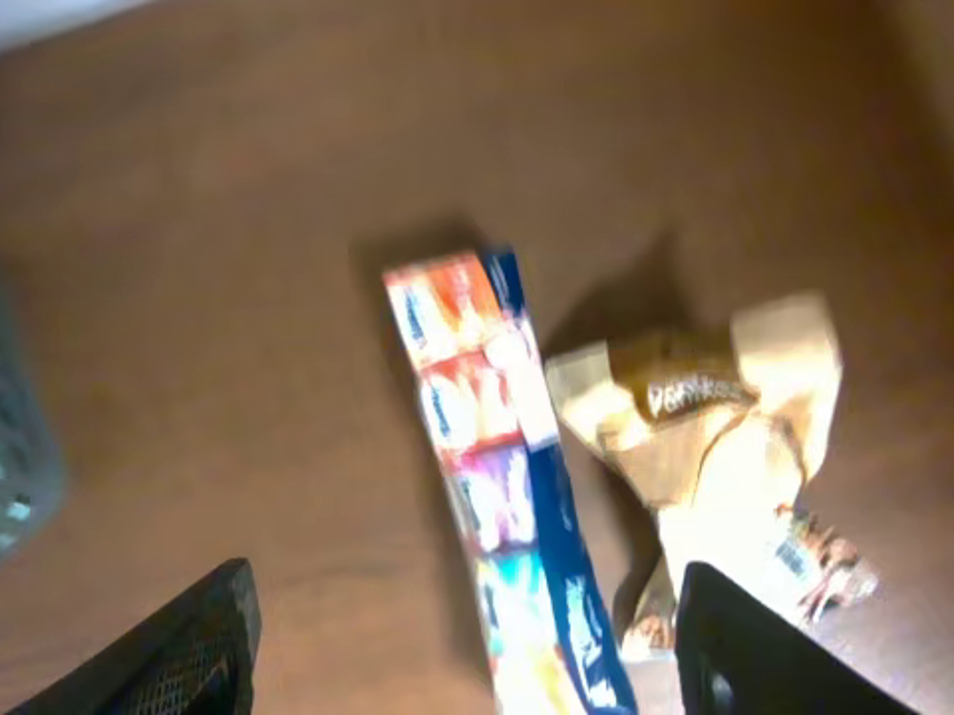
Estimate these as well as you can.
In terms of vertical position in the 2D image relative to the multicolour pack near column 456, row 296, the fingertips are further down.
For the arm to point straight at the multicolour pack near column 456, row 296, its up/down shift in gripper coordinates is 46 millimetres down.
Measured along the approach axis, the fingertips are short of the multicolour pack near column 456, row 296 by 262 millimetres.
